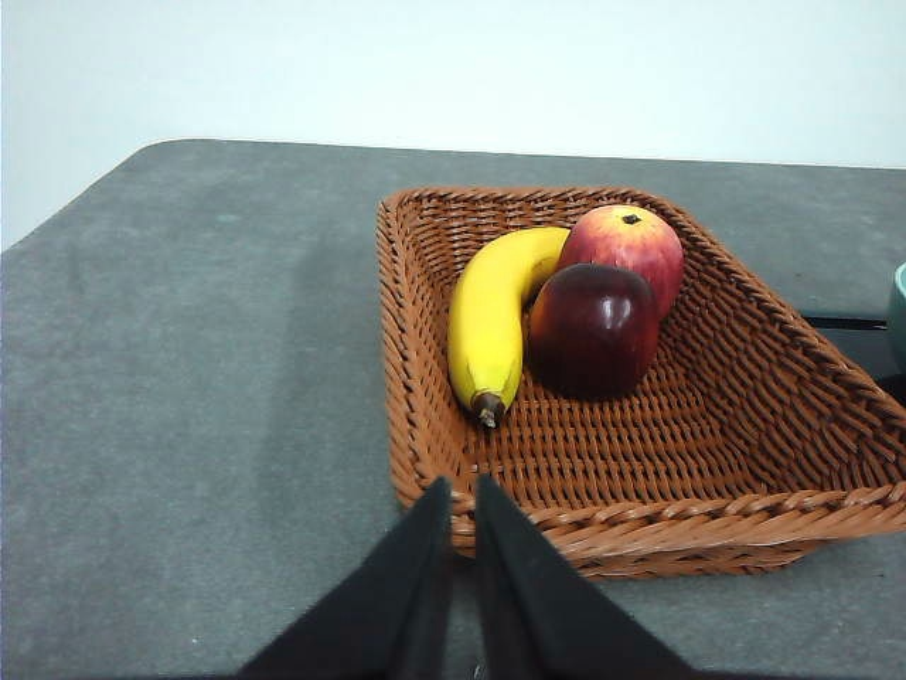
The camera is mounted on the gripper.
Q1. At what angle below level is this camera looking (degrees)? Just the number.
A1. 33

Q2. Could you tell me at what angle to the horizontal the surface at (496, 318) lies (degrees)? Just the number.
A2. 12

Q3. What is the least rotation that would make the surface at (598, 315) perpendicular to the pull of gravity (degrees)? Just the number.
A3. 51

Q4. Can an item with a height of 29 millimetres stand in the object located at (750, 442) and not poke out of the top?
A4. yes

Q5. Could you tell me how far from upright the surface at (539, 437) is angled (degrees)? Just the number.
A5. 89

